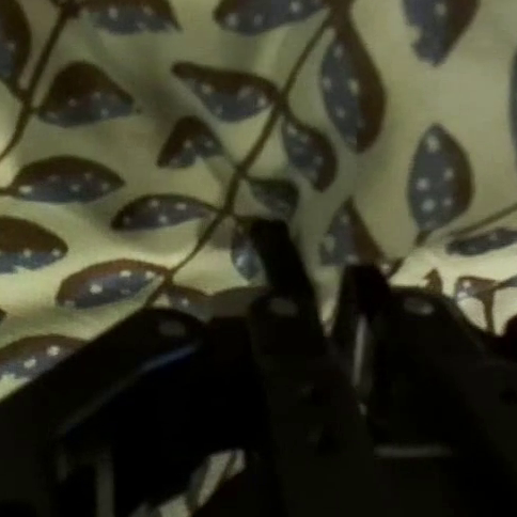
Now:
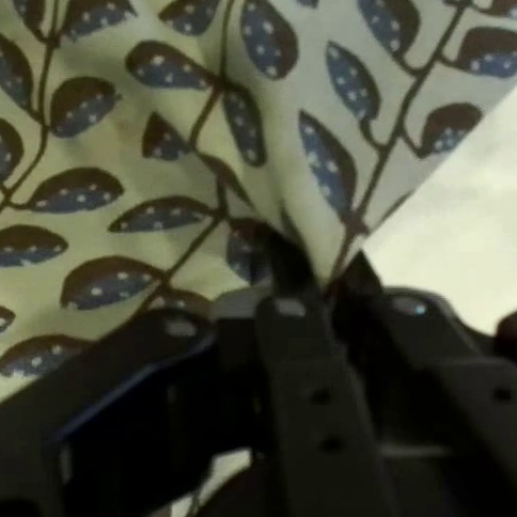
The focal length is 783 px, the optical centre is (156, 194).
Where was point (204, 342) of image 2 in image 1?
on the gripper
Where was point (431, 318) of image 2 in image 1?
on the gripper
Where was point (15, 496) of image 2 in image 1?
on the gripper
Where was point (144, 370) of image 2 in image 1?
on the gripper
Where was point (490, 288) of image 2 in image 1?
out of view
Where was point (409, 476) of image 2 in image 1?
on the gripper
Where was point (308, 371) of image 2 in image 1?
on the gripper
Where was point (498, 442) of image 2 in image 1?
on the gripper
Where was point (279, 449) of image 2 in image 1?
on the gripper
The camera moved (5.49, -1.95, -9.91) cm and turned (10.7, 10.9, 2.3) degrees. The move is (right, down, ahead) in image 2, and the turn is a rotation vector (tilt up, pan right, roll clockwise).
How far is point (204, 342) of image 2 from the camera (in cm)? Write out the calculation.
Same point in image 1: it moves with the camera, so can't triangulate
Depth: about 11.8 cm
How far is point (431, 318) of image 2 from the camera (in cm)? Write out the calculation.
Same point in image 1: it moves with the camera, so can't triangulate
Depth: about 12.4 cm
